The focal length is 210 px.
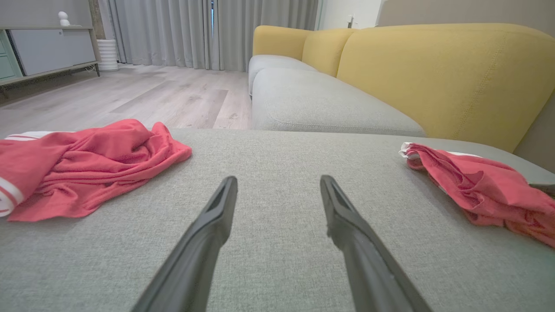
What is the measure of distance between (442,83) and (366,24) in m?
1.437

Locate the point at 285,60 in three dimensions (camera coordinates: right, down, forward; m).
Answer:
(0.079, -1.031, 2.054)

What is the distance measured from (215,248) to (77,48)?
2.979 meters

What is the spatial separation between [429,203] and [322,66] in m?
1.855

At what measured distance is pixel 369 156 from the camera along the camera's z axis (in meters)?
0.354

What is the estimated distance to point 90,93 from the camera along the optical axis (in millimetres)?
1765

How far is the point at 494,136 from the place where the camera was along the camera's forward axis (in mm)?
655

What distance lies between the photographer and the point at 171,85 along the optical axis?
2263 millimetres

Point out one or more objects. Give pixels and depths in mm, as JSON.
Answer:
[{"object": "folded garment", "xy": [481, 191], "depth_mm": 217}, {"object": "cabinet", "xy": [47, 49], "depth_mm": 1639}, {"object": "crumpled garment", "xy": [86, 169], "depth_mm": 211}, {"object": "yellow backrest", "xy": [442, 73], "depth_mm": 698}]

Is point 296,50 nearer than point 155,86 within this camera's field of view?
No

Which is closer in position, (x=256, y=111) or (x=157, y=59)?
(x=256, y=111)

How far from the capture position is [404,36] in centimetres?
91.3

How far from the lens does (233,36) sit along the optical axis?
3.241 metres

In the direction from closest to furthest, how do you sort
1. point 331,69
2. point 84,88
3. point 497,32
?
1. point 497,32
2. point 331,69
3. point 84,88

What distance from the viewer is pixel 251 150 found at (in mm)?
336

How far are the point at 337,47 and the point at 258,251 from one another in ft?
5.790

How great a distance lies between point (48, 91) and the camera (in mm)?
1717

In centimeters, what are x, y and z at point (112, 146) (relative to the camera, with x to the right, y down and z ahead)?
(-18.2, -2.1, 22.7)
